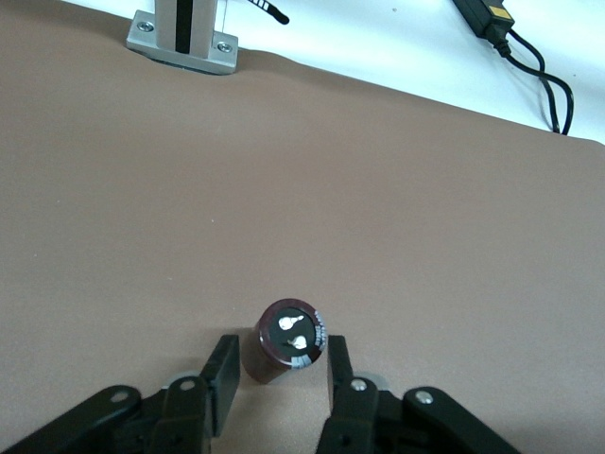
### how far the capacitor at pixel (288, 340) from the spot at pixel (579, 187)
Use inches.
Estimated: 14.5 inches.

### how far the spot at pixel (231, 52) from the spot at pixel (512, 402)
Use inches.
Estimated: 12.4 inches.

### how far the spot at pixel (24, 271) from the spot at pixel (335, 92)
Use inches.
Estimated: 10.2 inches.

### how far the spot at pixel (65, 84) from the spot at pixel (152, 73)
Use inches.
Estimated: 2.2 inches.

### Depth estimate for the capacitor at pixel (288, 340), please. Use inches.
6.0 inches.

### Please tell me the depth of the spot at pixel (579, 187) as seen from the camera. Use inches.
Depth: 14.5 inches.

